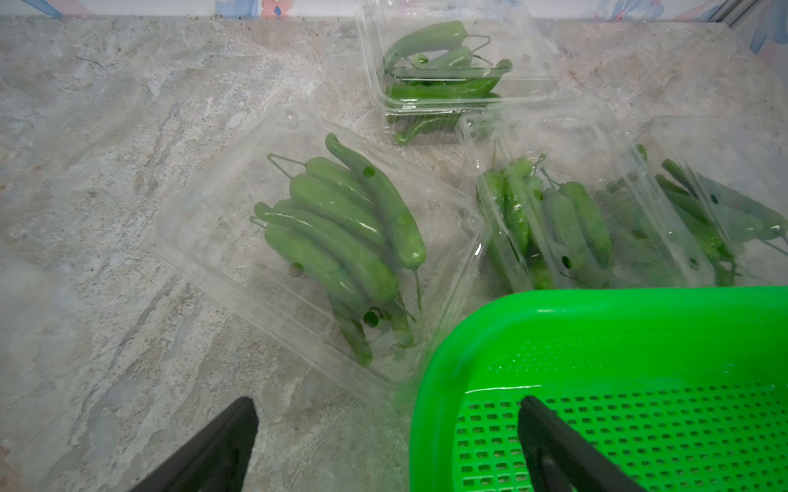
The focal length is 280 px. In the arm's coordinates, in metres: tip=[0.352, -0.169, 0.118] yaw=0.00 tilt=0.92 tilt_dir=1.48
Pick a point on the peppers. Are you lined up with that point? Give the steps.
Peppers: at (341, 230)
Where the gripper would land if lowered straight down: (370, 399)
Gap right in the image: about -0.025 m
Gap up in the image: about 0.095 m
Image right, in the arm's axes = (cos(yaw), sin(yaw)) = (cos(0.00), sin(0.00)) = (1.000, 0.000)
Image up, in the arm's axes = (-sin(yaw), cos(yaw)) = (0.000, 1.000)
Move = gap right * image right + gap up * image up = -0.025 * (1.000, 0.000) + 0.095 * (0.000, 1.000) = (-0.025, 0.095) m
Goal = tip + move = (0.352, -0.169) + (-0.025, 0.095) = (0.327, -0.074) m
Length of the move = sqrt((-0.025)^2 + 0.095^2) = 0.098 m
Lined up (within 0.02 m)? 0.098 >= 0.02, so no
